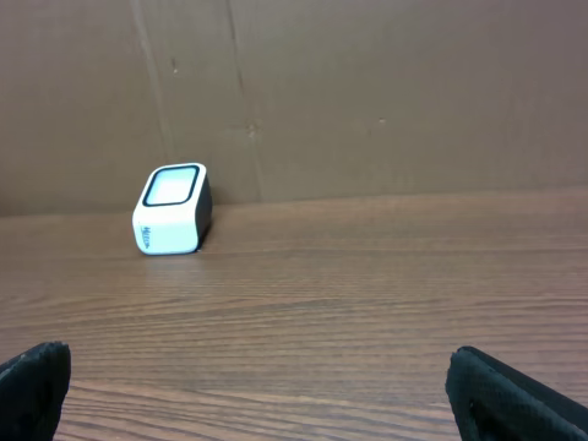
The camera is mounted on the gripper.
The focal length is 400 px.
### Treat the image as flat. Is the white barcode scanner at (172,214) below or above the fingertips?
Above.

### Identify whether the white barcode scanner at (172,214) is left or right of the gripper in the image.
left

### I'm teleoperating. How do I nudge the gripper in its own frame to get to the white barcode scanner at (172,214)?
Left: 11.6 cm, then down: 13.8 cm, then forward: 39.8 cm.

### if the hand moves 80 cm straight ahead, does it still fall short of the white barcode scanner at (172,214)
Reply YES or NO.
NO.

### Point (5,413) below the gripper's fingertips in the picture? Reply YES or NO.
YES.

